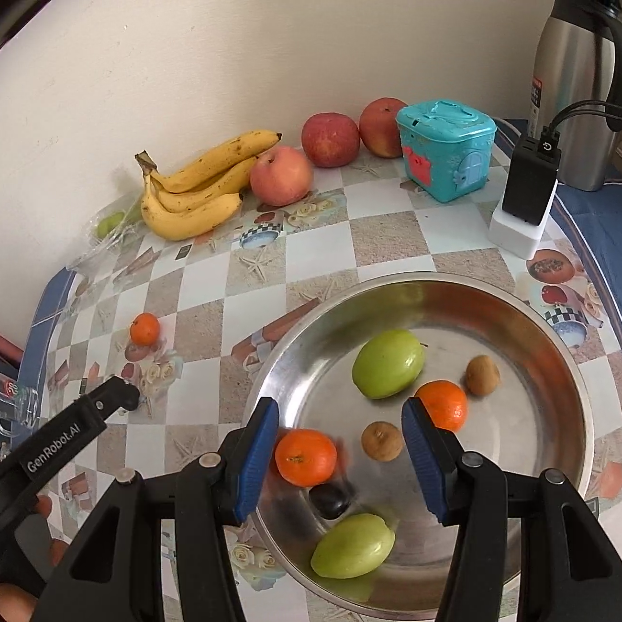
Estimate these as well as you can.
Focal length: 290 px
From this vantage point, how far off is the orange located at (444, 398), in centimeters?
Roughly 16.0 centimeters.
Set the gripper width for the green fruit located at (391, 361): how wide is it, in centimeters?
Around 4.8 centimeters across.
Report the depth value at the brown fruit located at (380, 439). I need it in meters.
The brown fruit located at (380, 439) sits about 0.168 meters away.
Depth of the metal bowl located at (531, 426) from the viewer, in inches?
The camera is 6.4 inches from the metal bowl located at (531, 426).
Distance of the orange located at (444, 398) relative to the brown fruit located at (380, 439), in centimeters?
~4.6 centimeters
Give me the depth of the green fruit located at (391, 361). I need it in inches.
Somewhere near 6.9 inches.
